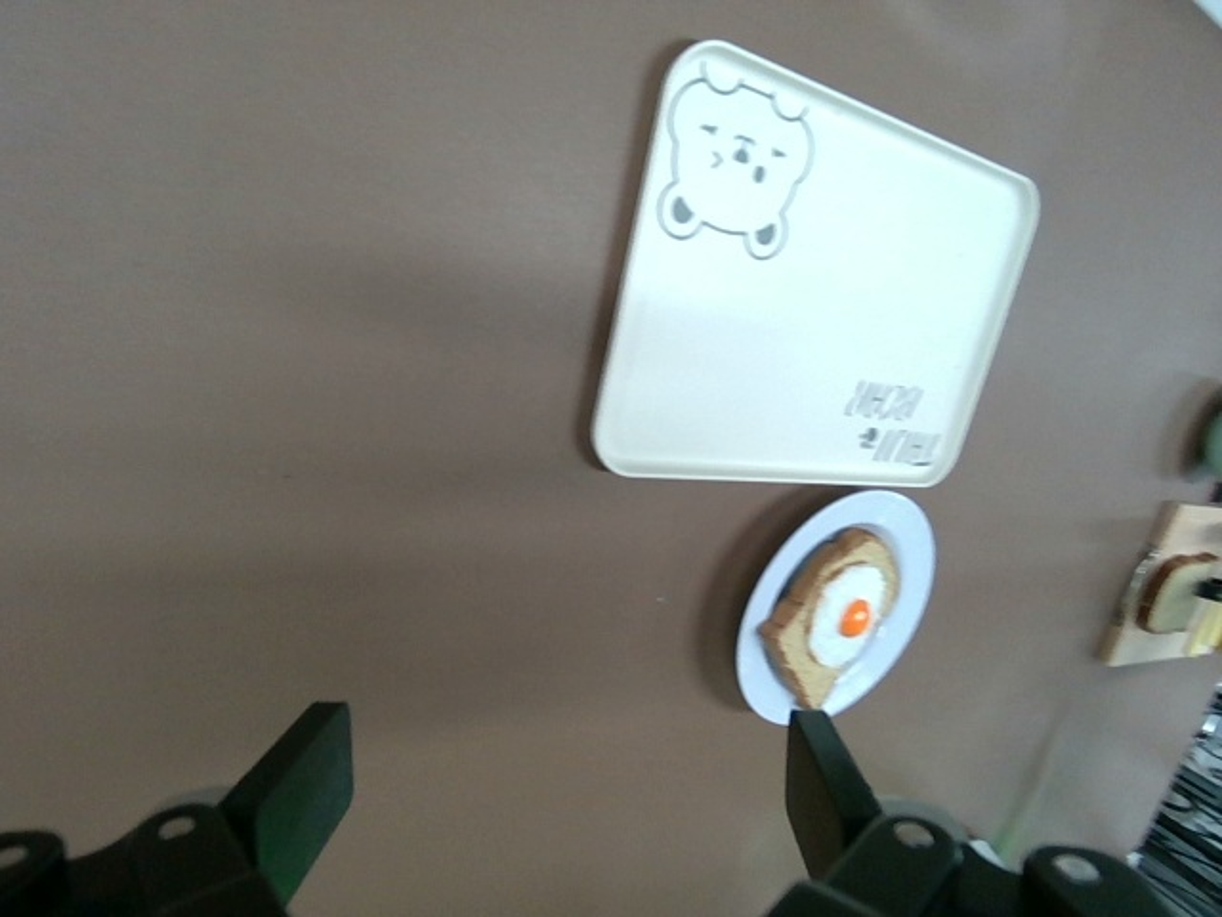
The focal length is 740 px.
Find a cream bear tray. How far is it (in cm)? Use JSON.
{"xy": [821, 276], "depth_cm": 53.0}
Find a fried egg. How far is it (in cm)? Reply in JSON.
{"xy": [846, 616], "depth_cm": 59.3}
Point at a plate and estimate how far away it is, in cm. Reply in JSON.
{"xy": [884, 514], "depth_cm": 61.6}
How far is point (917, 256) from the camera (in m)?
0.570
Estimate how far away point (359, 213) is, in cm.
37.0
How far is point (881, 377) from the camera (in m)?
0.596
